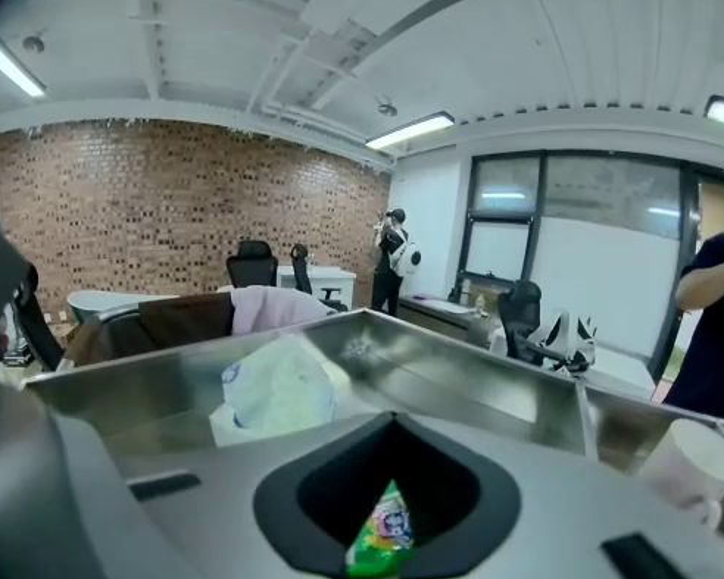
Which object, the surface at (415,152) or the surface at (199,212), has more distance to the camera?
surface at (415,152)
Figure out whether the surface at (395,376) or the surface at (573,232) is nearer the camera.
surface at (395,376)
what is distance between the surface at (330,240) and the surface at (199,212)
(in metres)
1.90
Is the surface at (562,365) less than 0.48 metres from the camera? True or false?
false
